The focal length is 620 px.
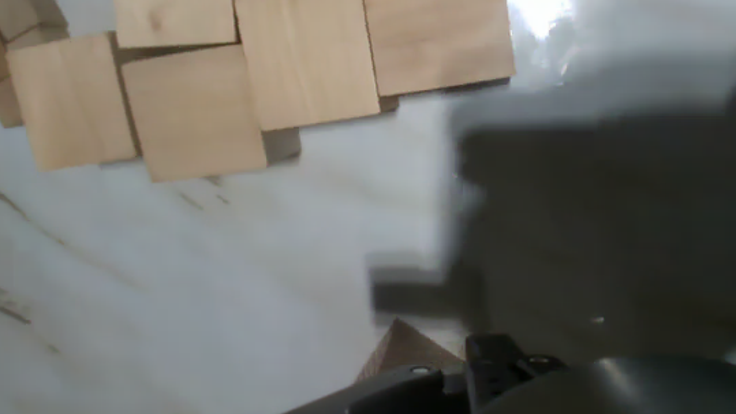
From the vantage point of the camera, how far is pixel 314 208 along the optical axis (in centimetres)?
29.3

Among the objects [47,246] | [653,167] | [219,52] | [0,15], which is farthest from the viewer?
[47,246]

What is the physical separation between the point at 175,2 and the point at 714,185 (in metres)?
0.229

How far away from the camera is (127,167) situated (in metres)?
0.307

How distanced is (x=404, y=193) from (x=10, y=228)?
8.23 inches

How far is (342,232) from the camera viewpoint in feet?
0.963

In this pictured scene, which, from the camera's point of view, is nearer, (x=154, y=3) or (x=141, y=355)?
(x=154, y=3)

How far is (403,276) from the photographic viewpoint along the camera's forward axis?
0.292 metres

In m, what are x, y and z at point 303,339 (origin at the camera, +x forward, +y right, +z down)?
(0.310, -0.032, 0.066)

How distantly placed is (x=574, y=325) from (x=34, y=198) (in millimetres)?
274

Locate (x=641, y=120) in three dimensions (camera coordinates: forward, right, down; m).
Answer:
(0.257, 0.115, -0.036)

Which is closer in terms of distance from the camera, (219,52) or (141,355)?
(219,52)

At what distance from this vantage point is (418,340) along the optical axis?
0.289 m

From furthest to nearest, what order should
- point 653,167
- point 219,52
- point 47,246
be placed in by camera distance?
1. point 47,246
2. point 653,167
3. point 219,52

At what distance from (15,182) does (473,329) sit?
24.2 cm

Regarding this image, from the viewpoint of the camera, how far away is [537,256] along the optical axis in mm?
278

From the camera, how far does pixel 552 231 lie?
0.274 meters

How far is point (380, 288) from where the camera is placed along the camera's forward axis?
0.296m

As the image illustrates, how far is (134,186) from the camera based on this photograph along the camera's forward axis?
1.014 ft

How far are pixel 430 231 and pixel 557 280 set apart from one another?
62 mm

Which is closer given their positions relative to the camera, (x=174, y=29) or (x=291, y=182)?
(x=174, y=29)

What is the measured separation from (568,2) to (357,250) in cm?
14.3

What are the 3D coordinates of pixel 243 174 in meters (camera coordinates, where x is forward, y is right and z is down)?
(0.296, -0.059, -0.016)
